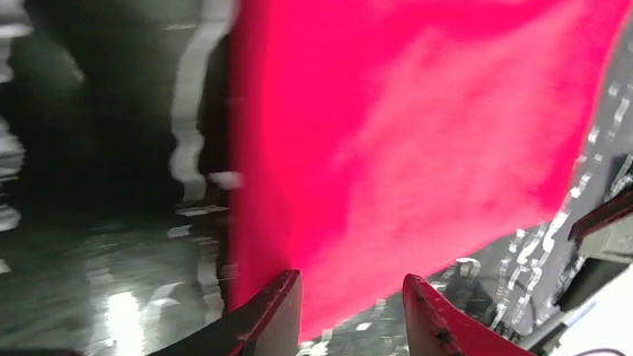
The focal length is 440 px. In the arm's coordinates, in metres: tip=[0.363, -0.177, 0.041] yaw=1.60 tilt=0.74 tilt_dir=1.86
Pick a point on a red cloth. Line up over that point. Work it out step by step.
Red cloth: at (422, 84)
Spot straight below the gripper: (317, 253)
Gap right in the picture ≈ 0.048 m
Gap up in the picture ≈ 0.052 m
Picture right, in the arm's axes = (cos(yaw), sin(yaw)) = (cos(1.60), sin(1.60)) = (-0.029, 1.000)
Picture up, in the arm's axes = (-sin(yaw), cos(yaw)) = (-1.000, -0.029)
Move = gap right * picture right + gap up * picture up = 0.048 * (-0.029, 1.000) + 0.052 * (-1.000, -0.029) = (-0.053, 0.046) m
Goal = tip + move = (0.363, -0.177) + (-0.053, 0.046) = (0.310, -0.131) m
Length of the move = sqrt((-0.053)^2 + 0.046^2) = 0.070 m
Lined up to begin with (within 0.02 m)? 0.070 >= 0.02, so no
